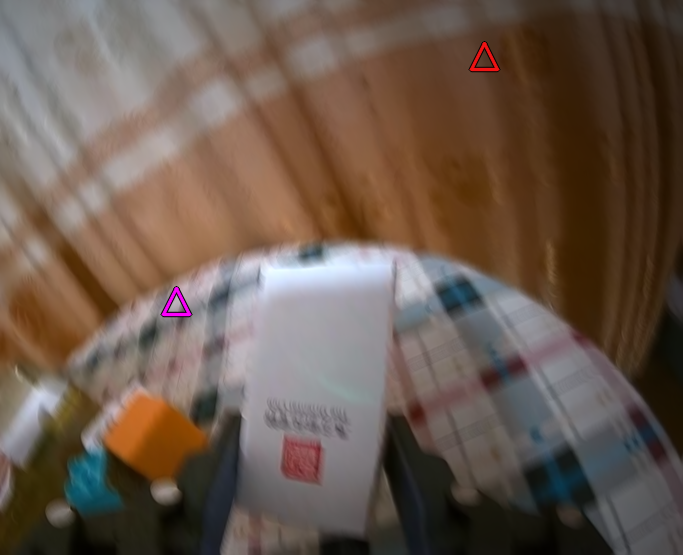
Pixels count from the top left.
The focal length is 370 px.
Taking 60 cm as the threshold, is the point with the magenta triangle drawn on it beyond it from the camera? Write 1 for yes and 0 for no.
0
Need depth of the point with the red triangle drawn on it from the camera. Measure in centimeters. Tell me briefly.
Around 34.6 cm.
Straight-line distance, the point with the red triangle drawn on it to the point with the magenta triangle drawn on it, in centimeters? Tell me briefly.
I get 42.4 cm.
